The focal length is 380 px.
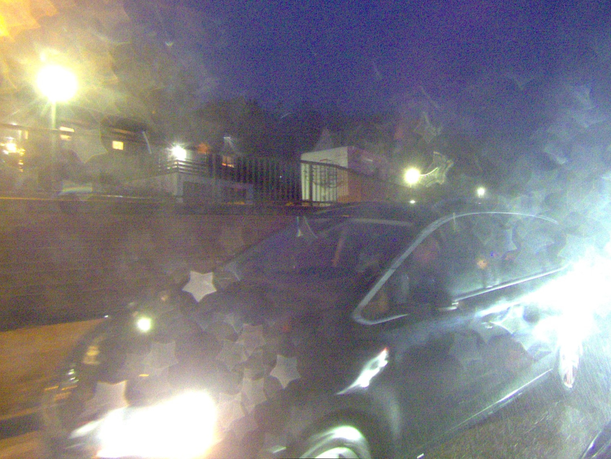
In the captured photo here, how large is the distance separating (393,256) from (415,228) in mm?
1101

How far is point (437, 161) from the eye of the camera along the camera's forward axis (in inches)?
2616

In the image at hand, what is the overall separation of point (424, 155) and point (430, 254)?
6615cm

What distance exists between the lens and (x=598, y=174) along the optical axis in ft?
78.6

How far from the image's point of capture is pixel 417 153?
67.0 m

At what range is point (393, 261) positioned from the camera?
3.41m

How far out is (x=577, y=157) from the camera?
28260mm

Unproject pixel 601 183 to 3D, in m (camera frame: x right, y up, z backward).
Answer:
(19.31, 2.86, -23.89)

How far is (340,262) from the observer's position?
3.85 metres

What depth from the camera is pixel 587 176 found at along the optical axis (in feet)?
80.4

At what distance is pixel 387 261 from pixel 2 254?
16.9 ft

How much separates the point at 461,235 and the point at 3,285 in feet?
18.9

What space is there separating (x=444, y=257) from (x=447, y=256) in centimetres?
4

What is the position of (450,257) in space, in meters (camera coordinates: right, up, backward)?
(1.15, -0.22, -2.97)

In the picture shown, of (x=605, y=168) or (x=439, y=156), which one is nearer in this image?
(x=605, y=168)

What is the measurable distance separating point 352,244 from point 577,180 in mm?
27881

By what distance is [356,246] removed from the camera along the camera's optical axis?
3.83m

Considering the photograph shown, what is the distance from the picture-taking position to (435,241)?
2.87 metres

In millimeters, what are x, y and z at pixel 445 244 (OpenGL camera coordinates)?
(1073, -108, -2865)
